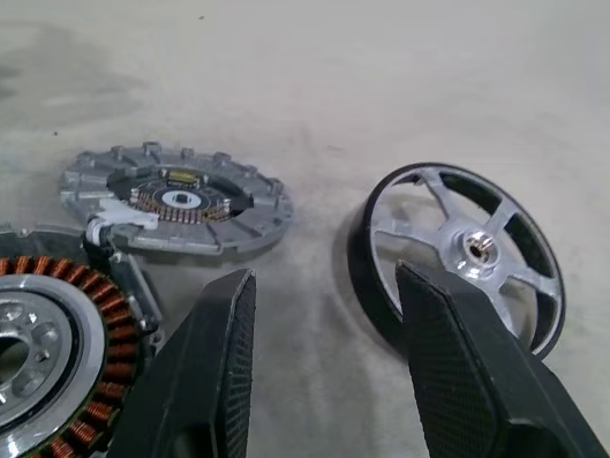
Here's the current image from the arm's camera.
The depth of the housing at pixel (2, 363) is 0.12 m.
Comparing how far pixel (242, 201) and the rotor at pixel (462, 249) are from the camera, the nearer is the rotor at pixel (462, 249).
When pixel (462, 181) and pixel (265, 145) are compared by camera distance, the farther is pixel (265, 145).
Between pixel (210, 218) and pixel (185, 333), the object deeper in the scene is pixel (210, 218).
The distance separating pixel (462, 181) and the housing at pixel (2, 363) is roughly 0.17 m.
